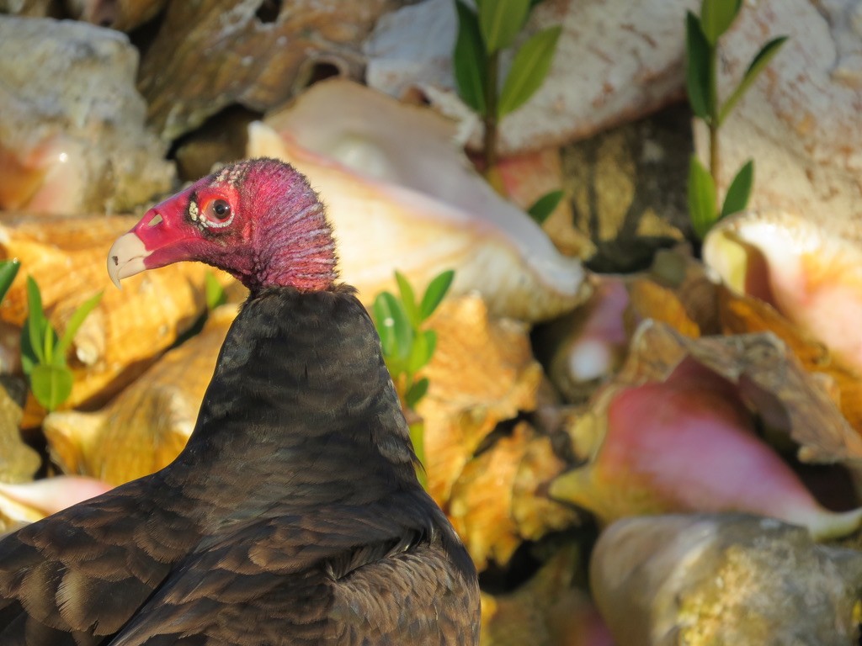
Estimate the distance between the camera and the green leaf at (698, 67). Report lengths in cm.
99.7 cm

Could you tell me how long the green leaf at (698, 67) is in the real world? Report lengths in cm.
6.5 cm

Checking: how far is the weathered shell at (417, 203) from my camera right now? Report lengths in cm.
95.7 cm

What's your best estimate of how long the green leaf sprig at (409, 342) is? Report lengths in cm.
11.3 cm

